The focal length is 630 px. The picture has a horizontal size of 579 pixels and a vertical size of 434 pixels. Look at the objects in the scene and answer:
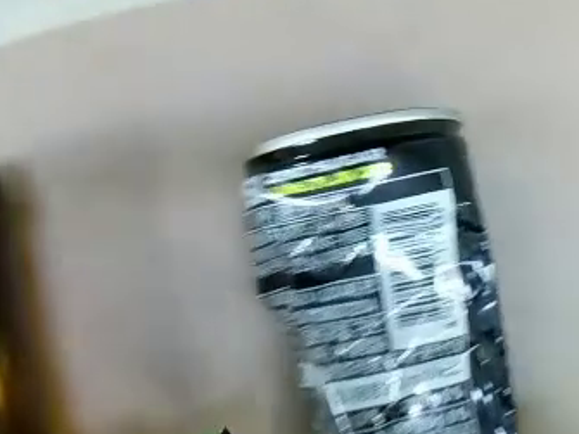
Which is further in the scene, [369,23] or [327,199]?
[369,23]

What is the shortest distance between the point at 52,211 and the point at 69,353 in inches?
1.61

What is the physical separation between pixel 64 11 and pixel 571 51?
1.020 meters

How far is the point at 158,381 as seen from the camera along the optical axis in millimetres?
169

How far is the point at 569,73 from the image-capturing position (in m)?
0.166

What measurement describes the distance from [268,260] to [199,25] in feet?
0.269

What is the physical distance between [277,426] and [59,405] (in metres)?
0.065

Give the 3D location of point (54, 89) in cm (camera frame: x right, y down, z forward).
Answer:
(-7.0, -3.9, 17.7)

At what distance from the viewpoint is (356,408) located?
120 millimetres

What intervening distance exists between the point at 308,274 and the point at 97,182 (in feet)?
0.262

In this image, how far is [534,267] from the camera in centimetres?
16.3

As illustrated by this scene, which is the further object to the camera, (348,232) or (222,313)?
(222,313)

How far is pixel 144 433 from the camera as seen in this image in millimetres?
168

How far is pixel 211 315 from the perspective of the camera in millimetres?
169

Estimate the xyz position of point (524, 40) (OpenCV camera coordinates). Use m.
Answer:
(0.066, -0.052, 0.168)

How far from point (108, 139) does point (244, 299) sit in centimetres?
6.0

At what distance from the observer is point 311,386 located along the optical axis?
126 mm

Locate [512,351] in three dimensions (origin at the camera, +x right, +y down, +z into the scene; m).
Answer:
(0.061, 0.036, 0.162)

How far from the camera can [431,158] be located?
12.1cm

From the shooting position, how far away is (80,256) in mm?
173
